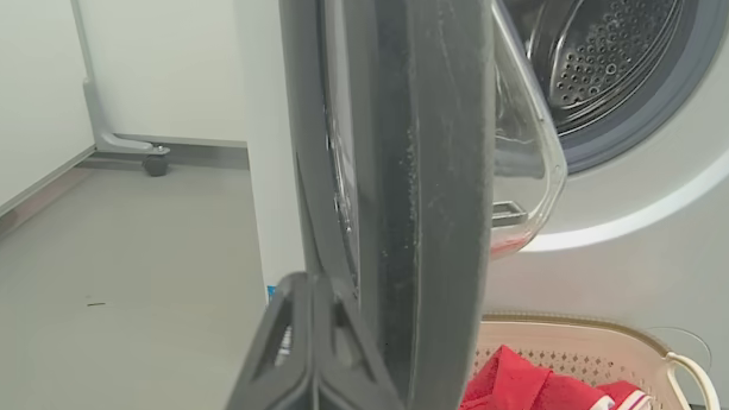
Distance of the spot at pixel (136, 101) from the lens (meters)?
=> 1.269 meters
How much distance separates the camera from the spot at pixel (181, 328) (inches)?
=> 31.3 inches
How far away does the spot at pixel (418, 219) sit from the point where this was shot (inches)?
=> 6.2 inches
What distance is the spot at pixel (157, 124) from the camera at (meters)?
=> 1.286 meters
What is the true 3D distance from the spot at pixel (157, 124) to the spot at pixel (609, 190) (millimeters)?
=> 983 millimeters
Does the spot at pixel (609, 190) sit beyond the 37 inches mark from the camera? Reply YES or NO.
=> NO
